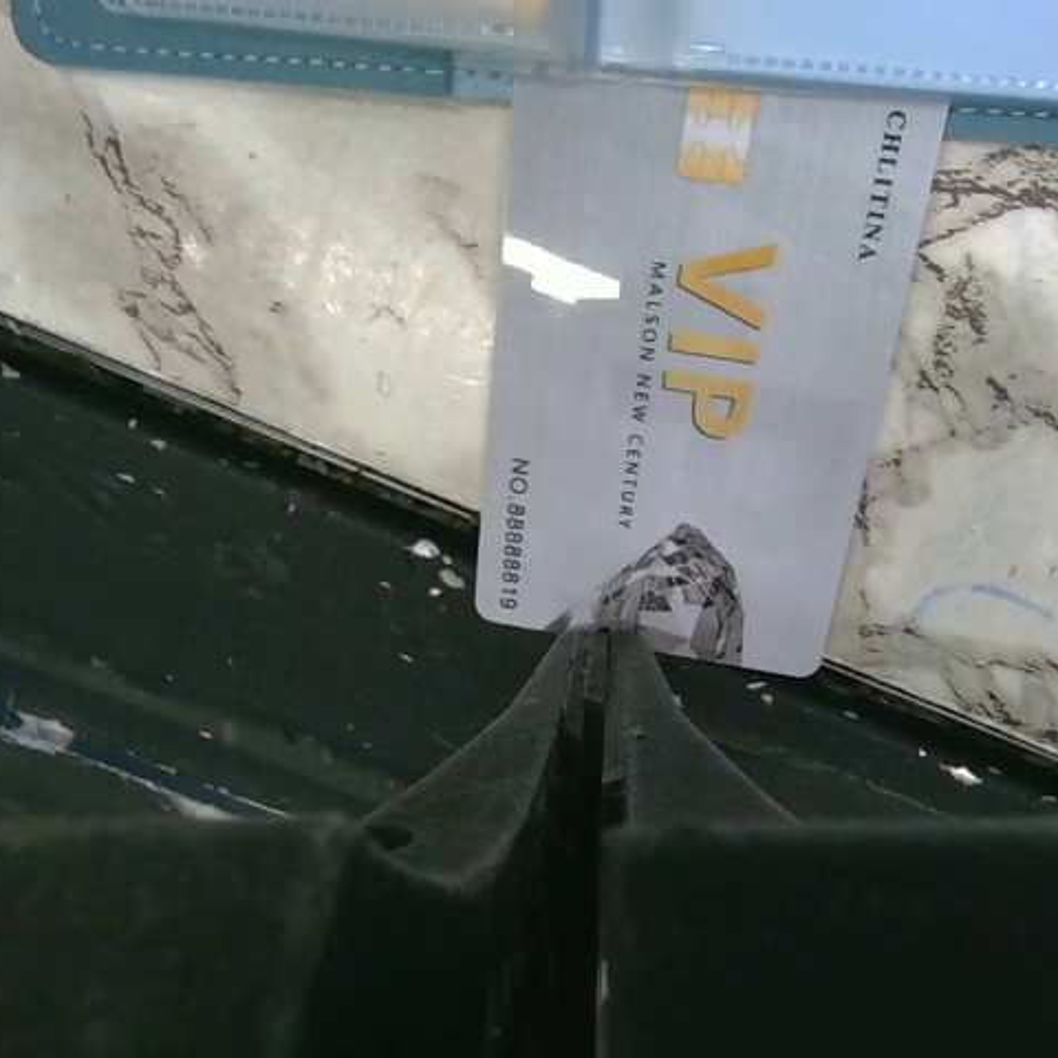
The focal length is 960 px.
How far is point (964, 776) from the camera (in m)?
0.154
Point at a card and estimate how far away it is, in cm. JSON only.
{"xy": [710, 203], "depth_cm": 12.5}
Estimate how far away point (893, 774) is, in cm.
15.4
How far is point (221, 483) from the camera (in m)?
0.148
